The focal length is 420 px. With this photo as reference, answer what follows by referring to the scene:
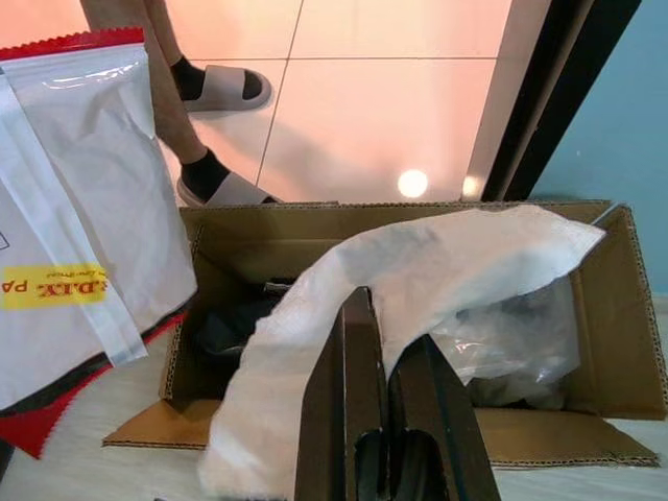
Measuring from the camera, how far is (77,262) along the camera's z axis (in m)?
0.233

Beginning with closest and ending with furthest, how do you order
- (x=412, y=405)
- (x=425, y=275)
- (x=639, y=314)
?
(x=412, y=405)
(x=425, y=275)
(x=639, y=314)

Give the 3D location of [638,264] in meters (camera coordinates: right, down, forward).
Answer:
(0.250, 0.015, 0.347)

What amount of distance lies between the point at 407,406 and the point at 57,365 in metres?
0.273

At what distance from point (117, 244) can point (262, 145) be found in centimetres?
77.6

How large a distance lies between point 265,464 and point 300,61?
1.091 m

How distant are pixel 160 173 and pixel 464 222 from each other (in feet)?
0.641

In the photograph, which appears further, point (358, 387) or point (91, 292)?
point (91, 292)

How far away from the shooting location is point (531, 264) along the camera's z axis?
8.4 cm

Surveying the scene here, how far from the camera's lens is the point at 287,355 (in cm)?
11.8

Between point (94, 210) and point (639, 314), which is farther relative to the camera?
point (639, 314)

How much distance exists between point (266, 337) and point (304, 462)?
0.058 meters

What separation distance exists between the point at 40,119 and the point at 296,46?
998mm

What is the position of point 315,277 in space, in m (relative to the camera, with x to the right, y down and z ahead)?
(-0.004, 0.009, 0.121)

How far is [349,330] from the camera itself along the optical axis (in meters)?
0.081

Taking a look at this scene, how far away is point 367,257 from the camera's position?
0.115m

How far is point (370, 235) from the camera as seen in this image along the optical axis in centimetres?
13.2

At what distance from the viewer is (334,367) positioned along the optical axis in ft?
0.245

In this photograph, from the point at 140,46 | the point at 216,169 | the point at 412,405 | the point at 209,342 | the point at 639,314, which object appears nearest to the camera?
the point at 412,405

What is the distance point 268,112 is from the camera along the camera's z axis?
1022 millimetres

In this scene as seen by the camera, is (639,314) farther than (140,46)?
Yes

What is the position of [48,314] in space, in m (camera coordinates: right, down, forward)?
(-0.163, 0.039, 0.247)

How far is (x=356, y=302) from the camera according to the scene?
91 mm
